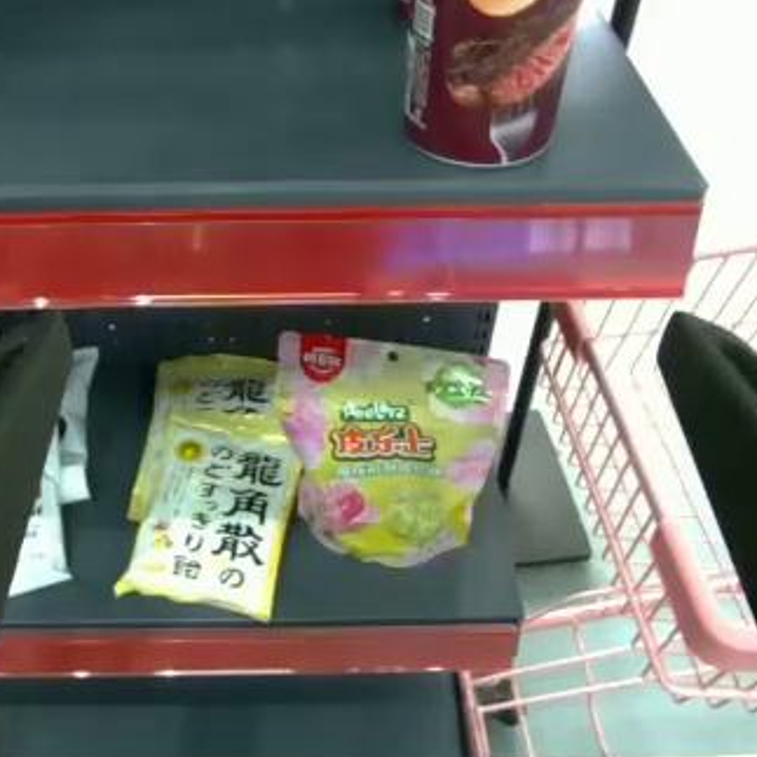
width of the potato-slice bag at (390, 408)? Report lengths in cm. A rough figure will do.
15

